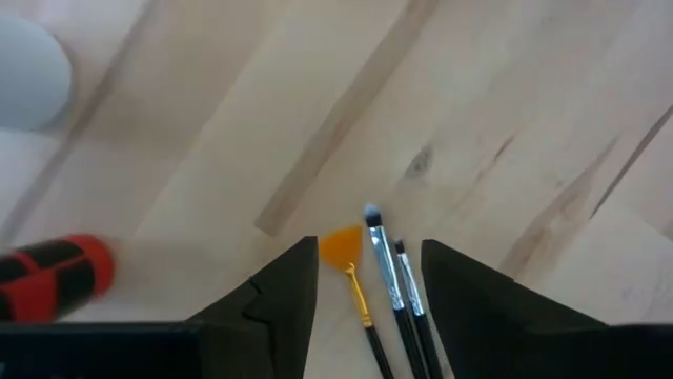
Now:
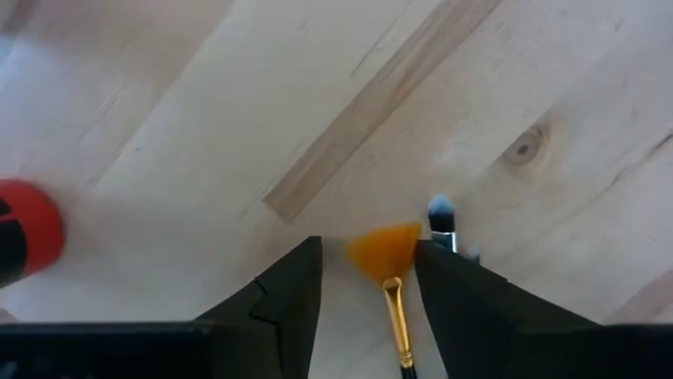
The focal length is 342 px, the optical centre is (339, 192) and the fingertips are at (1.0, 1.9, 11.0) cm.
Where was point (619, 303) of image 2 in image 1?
[501, 258]
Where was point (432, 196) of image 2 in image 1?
[365, 205]
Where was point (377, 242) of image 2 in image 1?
[334, 240]
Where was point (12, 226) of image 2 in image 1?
[84, 263]
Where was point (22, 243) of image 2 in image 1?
[91, 275]
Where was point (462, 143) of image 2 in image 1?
[380, 164]
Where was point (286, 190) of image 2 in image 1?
[269, 214]
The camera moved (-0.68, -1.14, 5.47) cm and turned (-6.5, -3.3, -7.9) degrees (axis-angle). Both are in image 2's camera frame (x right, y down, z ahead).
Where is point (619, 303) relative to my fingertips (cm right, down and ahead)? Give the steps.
Same point in image 1: (501, 258)
Lens distortion: small
With the camera's turn undone = (501, 258) rotated by (6.5, 3.3, 7.9) degrees = (514, 243)
Disparity in x = 514 - 619 = -105 px
Pixels from centre = 514 - 339 = 175 px
Depth = (focal length * move right - pixels from centre * move ahead) / disparity = (342 * (-0.68) - 175 * 5.47) / (-105) = (-232.56 - 957.25) / (-105) = -1189.81 / (-105) = 11.3 cm
Right of the camera: about 9.4 cm
Down from the camera: about 3.7 cm
From the fingertips = (right, down, depth) - fingertips = (9.4, 3.7, 11.3) - (1.0, 1.9, 11.0) = (8.4, 1.8, 0.3) cm
Would the fingertips close on that exact spot? no
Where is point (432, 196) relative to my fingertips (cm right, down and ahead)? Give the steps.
Same point in image 1: (365, 205)
Lens distortion: small
With the camera's turn undone = (365, 205) rotated by (6.5, 3.3, 7.9) degrees = (386, 171)
Disparity in x = 386 - 432 = -46 px
Pixels from centre = 386 - 339 = 47 px
Depth = (focal length * move right - pixels from centre * move ahead) / disparity = (342 * (-0.68) - 47 * 5.47) / (-46) = (-232.56 - 257.09) / (-46) = -489.65 / (-46) = 10.6 cm
Right of the camera = (x - centre x) * depth / focal length = (432 - 339) * 10.6 / 342 = 2.9 cm
Down from the camera = (y - centre y) * depth / focal length = (196 - 192) * 10.6 / 342 = 0.1 cm
From the fingertips = (right, down, depth) - fingertips = (2.9, 0.1, 10.6) - (1.0, 1.9, 11.0) = (1.9, -1.8, -0.4) cm
Would the fingertips close on that exact spot? maybe
